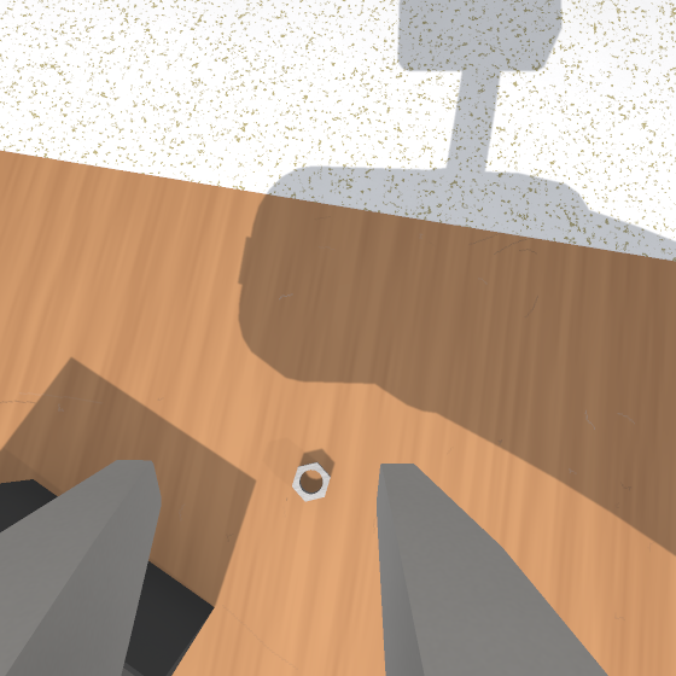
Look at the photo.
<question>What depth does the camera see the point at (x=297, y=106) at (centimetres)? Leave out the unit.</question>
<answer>22.7</answer>
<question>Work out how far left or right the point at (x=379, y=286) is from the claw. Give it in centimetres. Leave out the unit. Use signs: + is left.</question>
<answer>-3.2</answer>
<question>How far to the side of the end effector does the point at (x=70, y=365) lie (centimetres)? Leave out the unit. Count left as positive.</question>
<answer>+9.4</answer>
